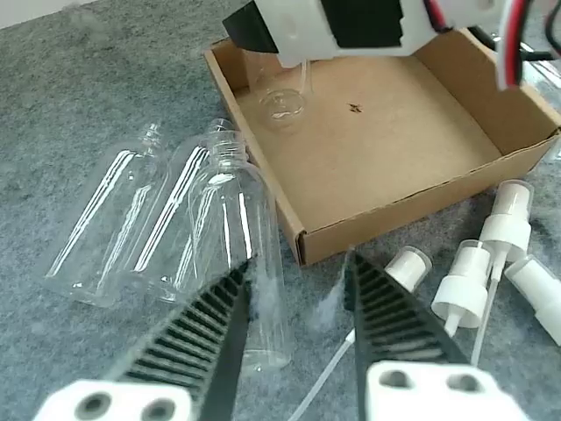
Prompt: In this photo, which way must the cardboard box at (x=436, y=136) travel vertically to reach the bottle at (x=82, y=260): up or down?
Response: down

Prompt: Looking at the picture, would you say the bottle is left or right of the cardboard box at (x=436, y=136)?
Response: left

